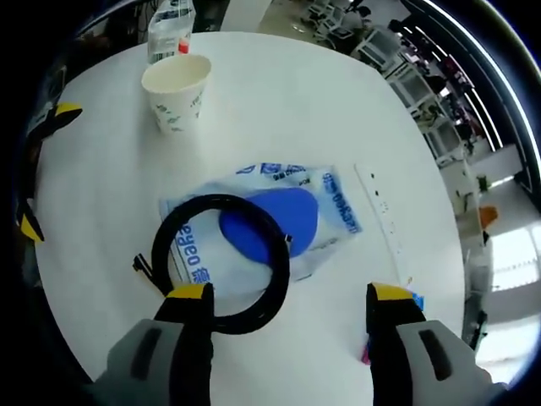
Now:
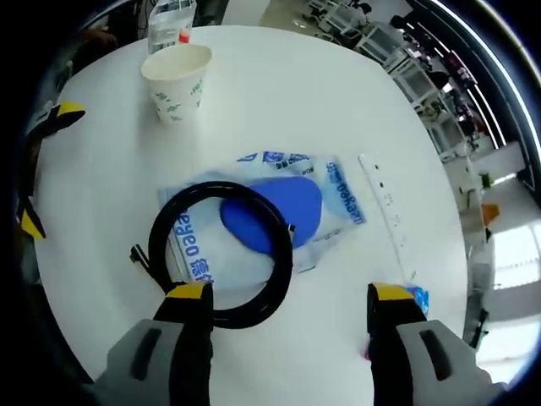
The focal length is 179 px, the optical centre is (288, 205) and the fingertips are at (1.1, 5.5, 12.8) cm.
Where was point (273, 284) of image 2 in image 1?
[271, 292]
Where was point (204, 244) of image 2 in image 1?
[205, 253]
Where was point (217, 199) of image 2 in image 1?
[217, 211]
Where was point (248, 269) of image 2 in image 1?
[246, 278]
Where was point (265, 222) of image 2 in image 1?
[263, 234]
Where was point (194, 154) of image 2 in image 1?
[195, 165]
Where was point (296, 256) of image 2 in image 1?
[293, 265]
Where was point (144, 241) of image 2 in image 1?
[146, 251]
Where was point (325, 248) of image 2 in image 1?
[322, 257]
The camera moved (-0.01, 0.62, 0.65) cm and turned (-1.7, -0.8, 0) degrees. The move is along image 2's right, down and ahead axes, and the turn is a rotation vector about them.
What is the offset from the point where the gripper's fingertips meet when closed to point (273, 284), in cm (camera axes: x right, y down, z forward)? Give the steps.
Match in image 1: (271, 292)
Lens distortion: small
Corrected for the turn = (271, 292) rotated by (1.7, 0.8, 0) degrees = (274, 285)
Parallax in x = 274 - 273 = 1 px, too small to triangulate
Depth: about 15.7 cm
Right of the camera: about -1.4 cm
Down from the camera: about 7.5 cm
From the fingertips = (right, down, depth) - fingertips = (-1.4, 7.5, 15.7) - (1.1, 5.5, 12.8) = (-2.5, 2.0, 2.9) cm
Between the fingers? no
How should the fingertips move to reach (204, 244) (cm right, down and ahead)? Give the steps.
Match in image 1: (205, 253)
Lens distortion: small
Corrected for the turn = (205, 253) rotated by (1.7, 0.8, 0) degrees = (209, 247)
Parallax in x = 209 - 204 = 5 px, too small to triangulate
Depth: about 14.7 cm
Right of the camera: about -7.6 cm
Down from the camera: about 3.5 cm
From the fingertips = (right, down, depth) - fingertips = (-7.6, 3.5, 14.7) - (1.1, 5.5, 12.8) = (-8.7, -2.0, 1.9) cm
Between the fingers? no
